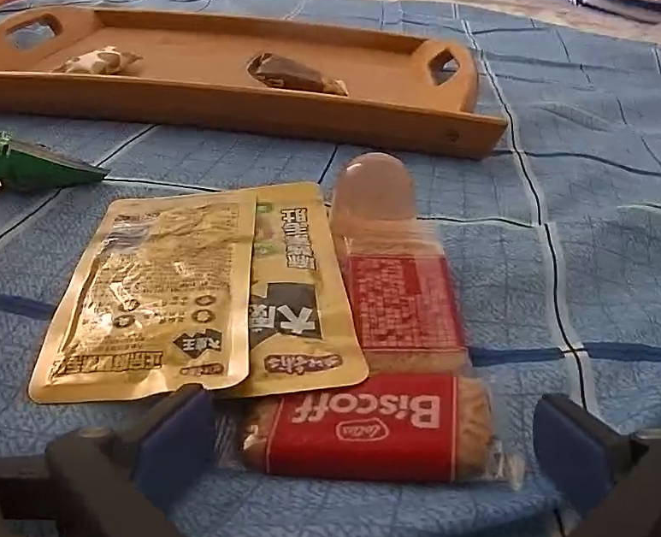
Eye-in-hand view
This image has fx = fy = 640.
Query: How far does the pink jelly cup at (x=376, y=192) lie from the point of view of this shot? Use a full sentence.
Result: The camera is separated from the pink jelly cup at (x=376, y=192) by 9.7 inches.
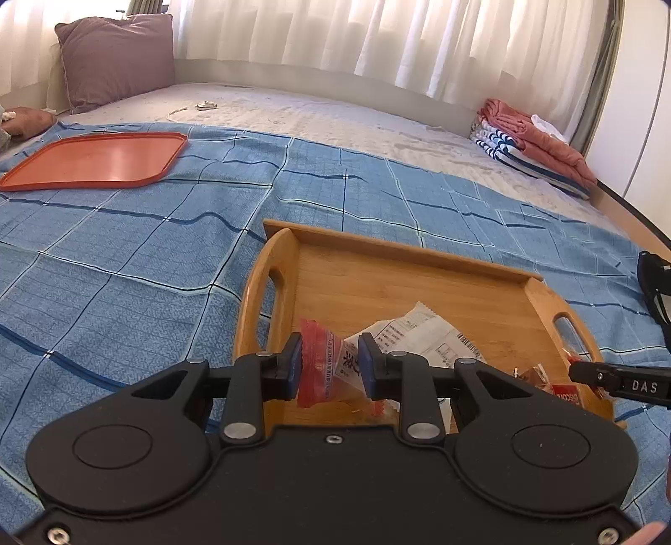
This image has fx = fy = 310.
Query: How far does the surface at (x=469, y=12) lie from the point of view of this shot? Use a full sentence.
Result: The camera is separated from the surface at (x=469, y=12) by 39.2 inches.
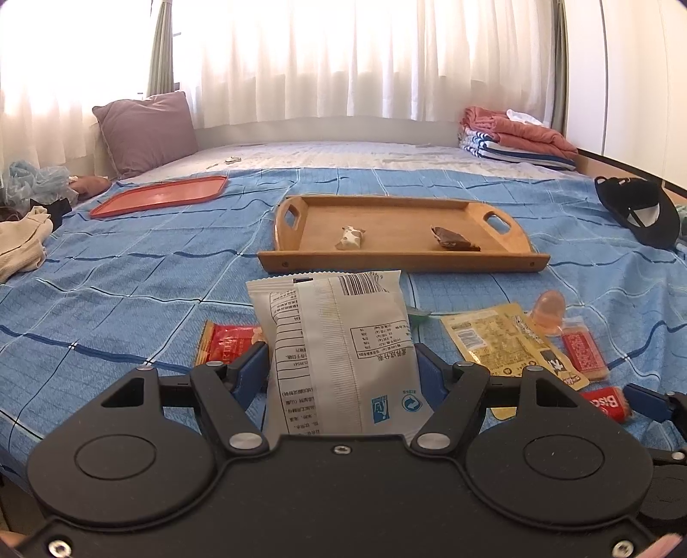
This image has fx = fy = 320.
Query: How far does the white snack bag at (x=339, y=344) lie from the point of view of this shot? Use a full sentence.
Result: The camera is separated from the white snack bag at (x=339, y=344) by 5.6 inches.
